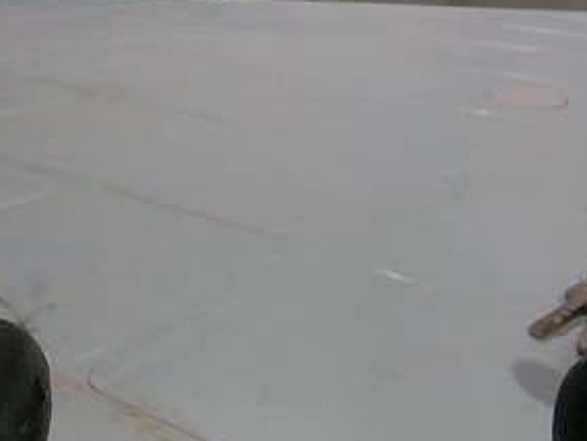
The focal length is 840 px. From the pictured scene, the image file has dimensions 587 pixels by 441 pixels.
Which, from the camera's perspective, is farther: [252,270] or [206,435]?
[252,270]

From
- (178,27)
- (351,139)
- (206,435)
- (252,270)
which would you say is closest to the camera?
(206,435)

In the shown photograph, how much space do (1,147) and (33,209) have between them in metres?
0.085

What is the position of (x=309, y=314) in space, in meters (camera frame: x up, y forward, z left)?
(-0.030, 0.265, -0.005)

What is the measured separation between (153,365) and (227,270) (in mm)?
63

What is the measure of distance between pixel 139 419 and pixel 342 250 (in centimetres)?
12.3

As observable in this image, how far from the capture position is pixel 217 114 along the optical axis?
47.2 centimetres

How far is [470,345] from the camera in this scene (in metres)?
0.253

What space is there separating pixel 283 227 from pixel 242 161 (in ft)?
0.256

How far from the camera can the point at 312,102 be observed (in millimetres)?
505

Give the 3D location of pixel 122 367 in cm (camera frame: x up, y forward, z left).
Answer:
(-4.1, 23.1, 4.8)

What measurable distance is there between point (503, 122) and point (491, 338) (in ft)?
0.835

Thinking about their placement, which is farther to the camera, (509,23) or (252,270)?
(509,23)

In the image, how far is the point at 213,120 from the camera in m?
0.458

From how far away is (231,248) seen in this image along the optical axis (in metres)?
0.308

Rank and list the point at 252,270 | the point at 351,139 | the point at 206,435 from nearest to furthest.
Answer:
the point at 206,435, the point at 252,270, the point at 351,139

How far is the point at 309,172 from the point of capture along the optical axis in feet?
1.279

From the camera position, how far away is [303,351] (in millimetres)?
245

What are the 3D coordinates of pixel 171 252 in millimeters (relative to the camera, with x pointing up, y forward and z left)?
(-12, 302, 44)

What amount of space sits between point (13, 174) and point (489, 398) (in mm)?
237

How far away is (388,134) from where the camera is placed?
44.9 cm

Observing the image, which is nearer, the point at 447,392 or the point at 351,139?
the point at 447,392

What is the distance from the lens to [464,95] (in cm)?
54.0
